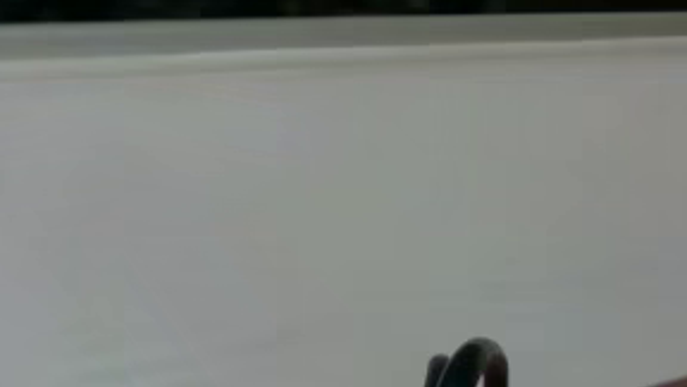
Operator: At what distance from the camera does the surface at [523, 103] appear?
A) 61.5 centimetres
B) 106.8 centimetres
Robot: A
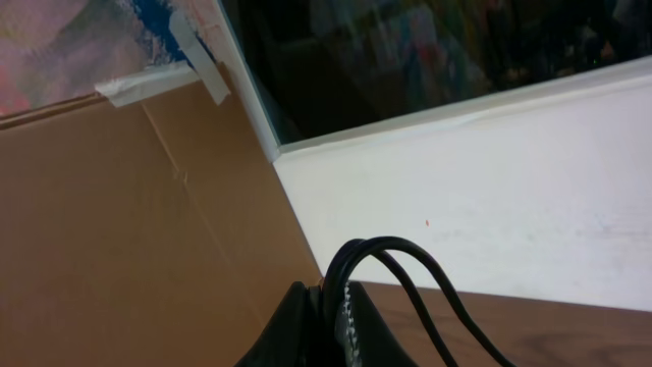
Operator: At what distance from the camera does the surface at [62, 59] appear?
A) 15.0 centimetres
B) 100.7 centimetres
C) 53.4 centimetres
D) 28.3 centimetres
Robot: C
